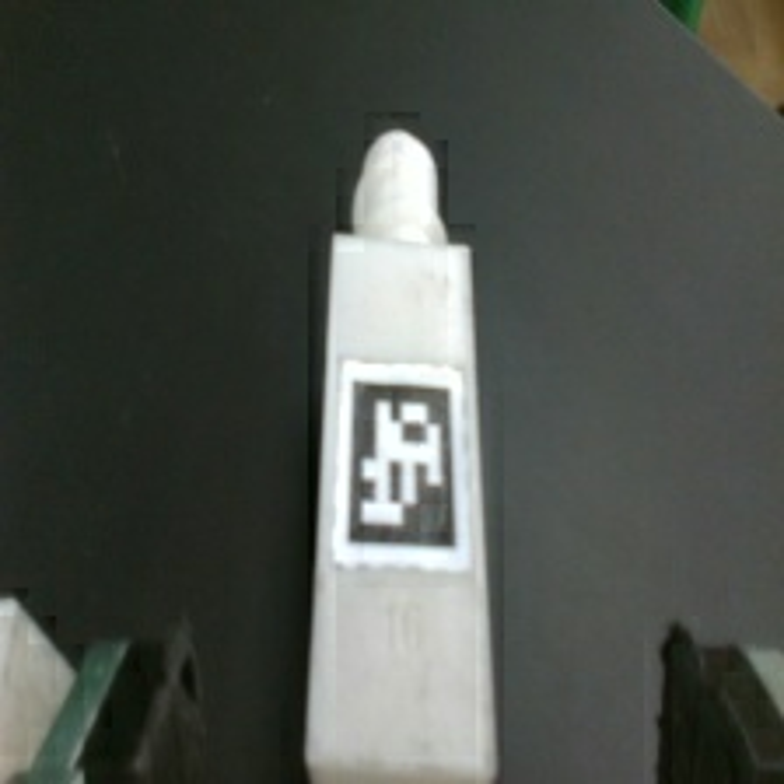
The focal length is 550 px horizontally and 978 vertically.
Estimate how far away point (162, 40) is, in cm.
18.4
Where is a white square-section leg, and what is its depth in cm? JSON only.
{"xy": [397, 456], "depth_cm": 10.5}
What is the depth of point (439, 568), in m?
0.098
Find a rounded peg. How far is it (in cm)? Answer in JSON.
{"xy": [400, 169], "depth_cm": 13.6}
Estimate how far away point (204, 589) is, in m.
0.126
